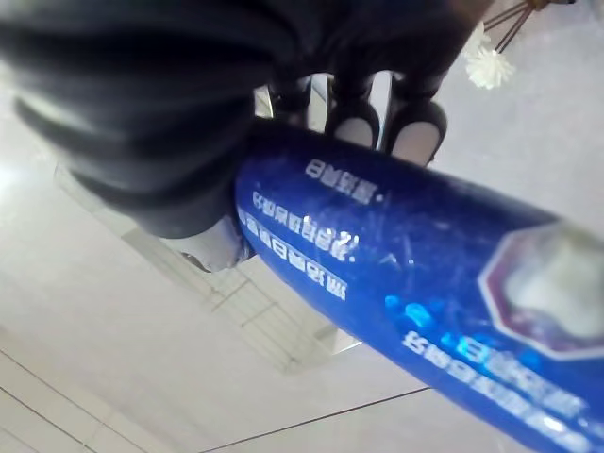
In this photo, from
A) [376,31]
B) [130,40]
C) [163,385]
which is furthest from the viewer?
[163,385]

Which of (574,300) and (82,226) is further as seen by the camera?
(82,226)

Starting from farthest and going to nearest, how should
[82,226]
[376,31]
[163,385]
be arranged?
1. [163,385]
2. [82,226]
3. [376,31]

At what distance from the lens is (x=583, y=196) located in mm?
423

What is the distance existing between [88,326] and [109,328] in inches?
3.04

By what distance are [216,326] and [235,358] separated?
11.4 cm

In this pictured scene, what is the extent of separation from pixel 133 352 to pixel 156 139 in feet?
3.276

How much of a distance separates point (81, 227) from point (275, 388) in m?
0.656

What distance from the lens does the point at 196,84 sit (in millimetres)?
49

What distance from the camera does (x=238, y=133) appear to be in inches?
2.57

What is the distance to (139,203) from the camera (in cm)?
6.5

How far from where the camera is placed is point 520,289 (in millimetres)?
48

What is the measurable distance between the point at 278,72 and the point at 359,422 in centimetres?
90.6

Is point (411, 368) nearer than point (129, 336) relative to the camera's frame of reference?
Yes

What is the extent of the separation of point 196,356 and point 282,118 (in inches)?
33.77

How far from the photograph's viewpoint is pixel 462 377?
0.053 meters

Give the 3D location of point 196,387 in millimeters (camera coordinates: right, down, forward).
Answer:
(-299, 459, 869)

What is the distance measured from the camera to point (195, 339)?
786 millimetres

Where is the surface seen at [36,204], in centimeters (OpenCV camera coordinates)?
(-64.1, -8.2, 70.0)

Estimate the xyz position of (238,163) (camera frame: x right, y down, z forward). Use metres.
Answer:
(-0.014, -0.019, 0.072)

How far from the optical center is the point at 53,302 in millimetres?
836

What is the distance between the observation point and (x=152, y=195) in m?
0.063

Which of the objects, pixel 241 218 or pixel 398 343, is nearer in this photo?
pixel 398 343
